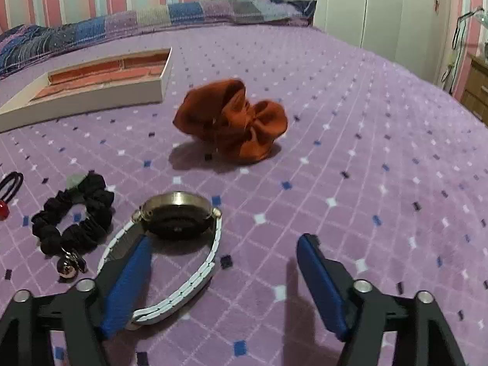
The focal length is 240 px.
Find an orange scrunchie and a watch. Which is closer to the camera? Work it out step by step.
Orange scrunchie: at (216, 112), depth ≈ 17.0 cm
Watch: at (175, 216), depth ≈ 12.9 cm
Depths: 12.9 < 17.0
Closer to the camera: watch
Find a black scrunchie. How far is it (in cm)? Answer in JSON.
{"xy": [82, 237], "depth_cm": 12.7}
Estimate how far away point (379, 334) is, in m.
0.05
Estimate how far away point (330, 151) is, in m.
0.20
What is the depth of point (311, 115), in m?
0.26
